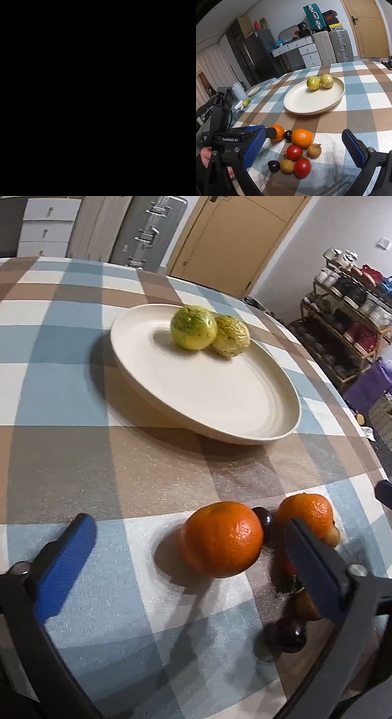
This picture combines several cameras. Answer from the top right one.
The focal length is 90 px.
Q1. What's the range from the camera to the dark cherry at <288, 135>, in feet?
A1. 0.6

Q2. Can you tell me which is farther away, the surface at <280, 67> or the surface at <371, 90>?
A2. surface at <280, 67>

Q3. From where this photo was taken, how far away is the surface at <270, 54>, in feet?
A3. 6.9

Q4. How big is the depth gap between the surface at <318, 48> and the surface at <371, 160>, in feet?
A4. 5.2

Q5. What distance separates the surface at <265, 67> from the camera, in feet?
A5. 7.8

